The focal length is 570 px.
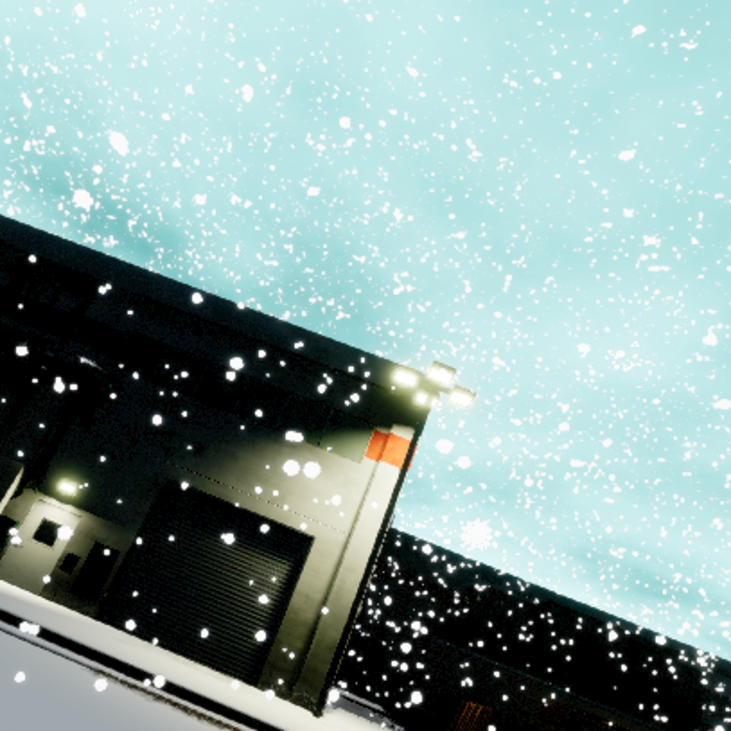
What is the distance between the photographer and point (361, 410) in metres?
19.1

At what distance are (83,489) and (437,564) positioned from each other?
27.4 m

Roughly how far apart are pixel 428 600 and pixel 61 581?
27139 mm

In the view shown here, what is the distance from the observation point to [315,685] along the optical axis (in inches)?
586

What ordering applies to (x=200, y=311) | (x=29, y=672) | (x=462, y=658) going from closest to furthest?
(x=29, y=672)
(x=200, y=311)
(x=462, y=658)

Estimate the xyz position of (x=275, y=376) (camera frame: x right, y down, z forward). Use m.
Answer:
(-3.08, 0.50, 19.24)

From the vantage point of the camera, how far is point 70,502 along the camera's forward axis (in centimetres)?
1649

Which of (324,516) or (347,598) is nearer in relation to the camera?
(347,598)

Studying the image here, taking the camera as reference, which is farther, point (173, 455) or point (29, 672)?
point (173, 455)

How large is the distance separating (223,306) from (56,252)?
6.24m

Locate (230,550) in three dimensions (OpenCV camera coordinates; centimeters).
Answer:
(-415, 573, 1673)

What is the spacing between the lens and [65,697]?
644cm

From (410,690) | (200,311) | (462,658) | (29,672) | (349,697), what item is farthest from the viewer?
(349,697)

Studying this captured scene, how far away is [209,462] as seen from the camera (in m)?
17.6

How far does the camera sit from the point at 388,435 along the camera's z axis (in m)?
18.6

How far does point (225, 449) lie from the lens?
58.6 feet

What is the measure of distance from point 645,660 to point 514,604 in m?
6.36

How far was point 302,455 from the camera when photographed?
713 inches

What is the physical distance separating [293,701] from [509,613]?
1756cm

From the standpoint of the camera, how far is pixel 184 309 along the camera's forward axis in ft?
64.6

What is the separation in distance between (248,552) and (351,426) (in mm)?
5213

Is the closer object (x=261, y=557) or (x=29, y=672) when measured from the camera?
(x=29, y=672)

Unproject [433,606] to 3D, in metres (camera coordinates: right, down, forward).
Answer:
(4.49, 16.31, 37.10)
